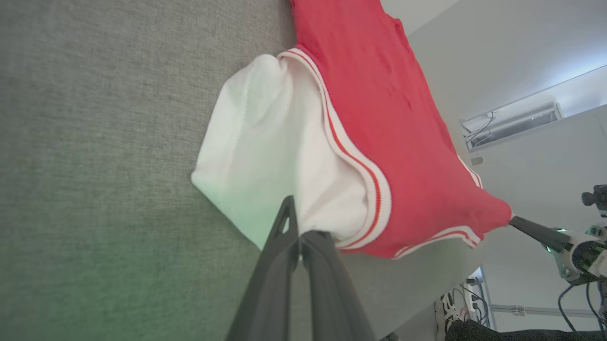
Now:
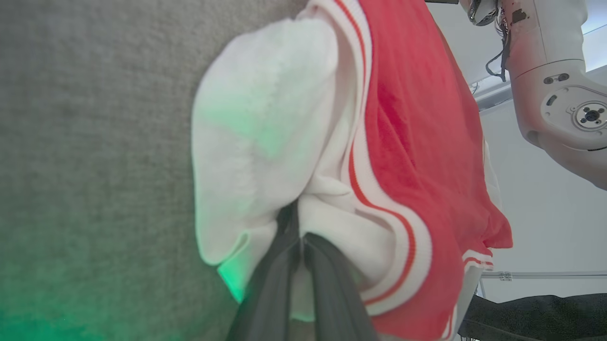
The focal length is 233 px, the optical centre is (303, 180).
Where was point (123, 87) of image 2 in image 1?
[189, 92]
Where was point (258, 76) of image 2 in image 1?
[244, 91]
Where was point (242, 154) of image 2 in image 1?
[234, 124]
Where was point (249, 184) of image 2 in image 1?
[237, 138]
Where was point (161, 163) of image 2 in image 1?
[200, 122]
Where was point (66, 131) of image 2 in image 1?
[169, 105]
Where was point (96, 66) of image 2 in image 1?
[181, 84]
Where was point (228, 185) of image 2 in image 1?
[227, 137]
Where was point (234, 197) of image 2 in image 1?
[230, 143]
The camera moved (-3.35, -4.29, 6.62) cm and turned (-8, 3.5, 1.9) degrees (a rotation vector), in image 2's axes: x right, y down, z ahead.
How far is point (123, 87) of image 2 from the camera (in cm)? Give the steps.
Match in image 1: (189, 92)
Lens distortion: small
Without the rotation = (189, 92) rotated by (8, -3.5, -1.9) degrees = (159, 53)
Parallax in x = 159 - 123 = 36 px
Pixels from centre = 159 - 303 = -144 px
Depth = (focal length * move right - pixels from centre * move ahead) / parallax = (233 * (-3.35) - (-144) * 6.62) / 36 = (-780.55 - (-953.28)) / 36 = 172.73 / 36 = 4.8 cm
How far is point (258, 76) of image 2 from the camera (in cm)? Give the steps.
Match in image 1: (244, 91)
Lens distortion: small
Without the rotation = (244, 91) rotated by (8, -3.5, -1.9) degrees = (220, 52)
Parallax in x = 220 - 258 = -38 px
Pixels from centre = 220 - 303 = -83 px
Depth = (focal length * move right - pixels from centre * move ahead) / parallax = (233 * (-3.35) - (-83) * 6.62) / (-38) = (-780.55 - (-549.46)) / (-38) = -231.09 / (-38) = 6.1 cm
